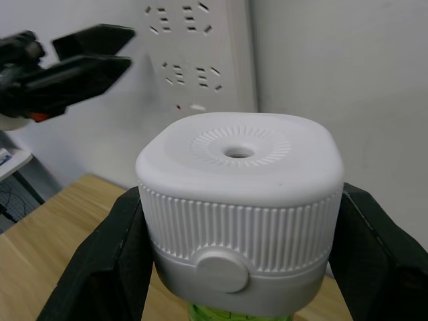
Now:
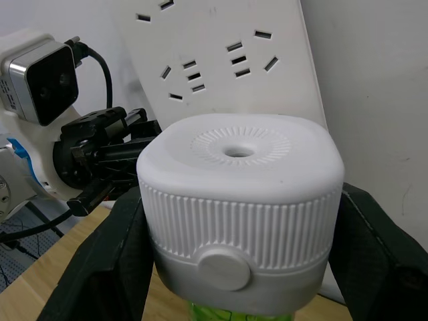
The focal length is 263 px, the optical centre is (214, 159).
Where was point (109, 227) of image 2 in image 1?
on the gripper
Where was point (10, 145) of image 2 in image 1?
out of view
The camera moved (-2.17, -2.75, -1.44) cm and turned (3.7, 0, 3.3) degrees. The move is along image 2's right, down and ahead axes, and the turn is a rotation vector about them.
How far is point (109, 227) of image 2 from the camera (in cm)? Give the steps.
Same point in image 1: it moves with the camera, so can't triangulate
Estimated depth ≈ 6.8 cm
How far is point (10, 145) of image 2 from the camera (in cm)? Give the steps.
Same point in image 1: out of view, so can't triangulate
Estimated depth ≈ 18.9 cm
